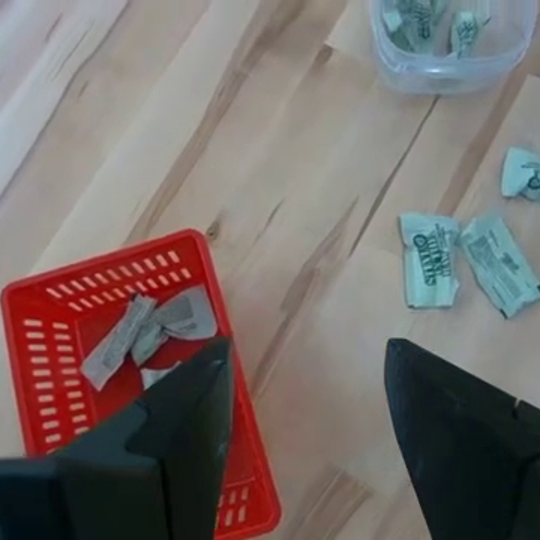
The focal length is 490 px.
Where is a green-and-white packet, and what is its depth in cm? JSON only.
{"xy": [510, 284], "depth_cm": 28.9}
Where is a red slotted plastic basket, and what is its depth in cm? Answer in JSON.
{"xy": [63, 305], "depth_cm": 28.5}
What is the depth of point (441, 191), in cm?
30.8
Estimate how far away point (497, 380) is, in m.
0.283
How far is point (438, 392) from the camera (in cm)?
7.9
